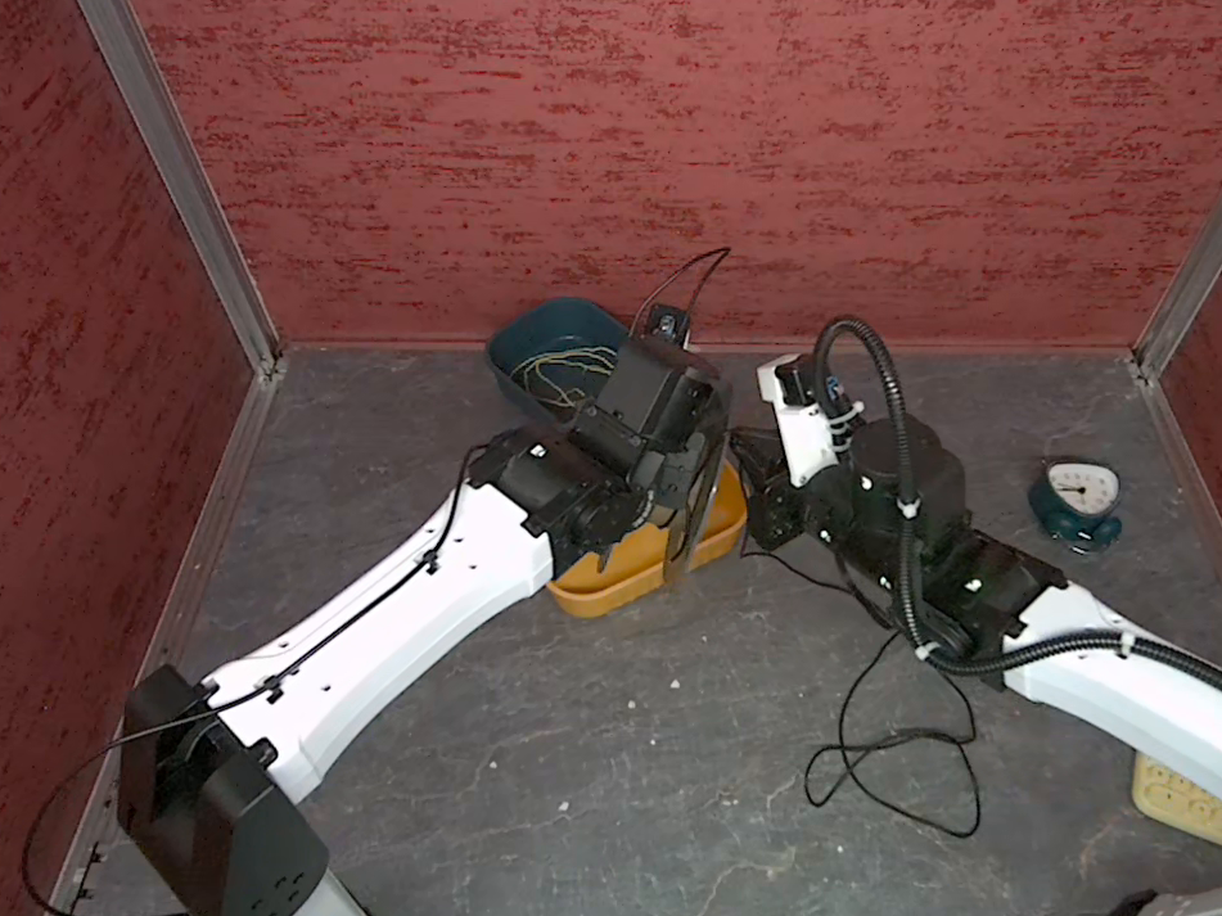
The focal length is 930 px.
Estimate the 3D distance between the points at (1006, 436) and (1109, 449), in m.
0.12
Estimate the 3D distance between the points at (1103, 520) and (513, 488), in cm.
75.6
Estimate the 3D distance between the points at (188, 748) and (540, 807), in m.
0.45
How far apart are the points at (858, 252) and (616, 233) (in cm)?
29.9
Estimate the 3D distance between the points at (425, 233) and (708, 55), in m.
0.41
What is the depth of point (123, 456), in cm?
98.3
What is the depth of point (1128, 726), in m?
0.53
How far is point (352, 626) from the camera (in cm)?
47.0
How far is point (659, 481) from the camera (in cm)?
63.1
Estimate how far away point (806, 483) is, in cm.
68.8
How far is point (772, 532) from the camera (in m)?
0.70
